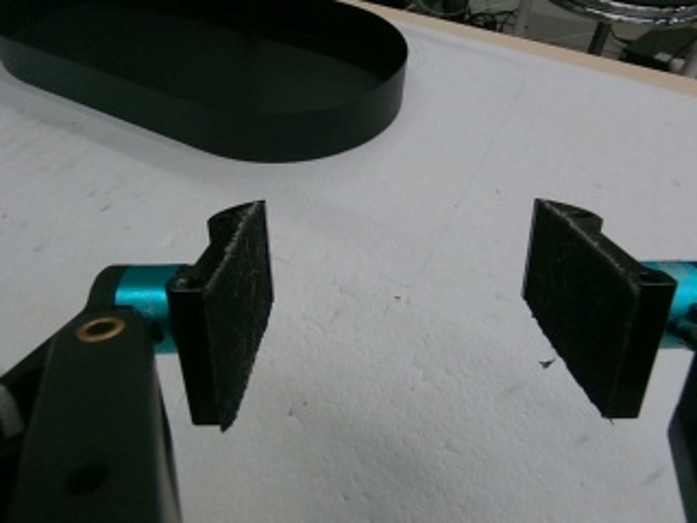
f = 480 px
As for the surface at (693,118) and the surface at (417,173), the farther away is the surface at (693,118).
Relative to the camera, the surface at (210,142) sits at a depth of 0.251 m.
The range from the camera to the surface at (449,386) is 0.166 m.
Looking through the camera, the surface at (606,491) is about 0.142 m away.
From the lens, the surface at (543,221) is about 0.101 m away.
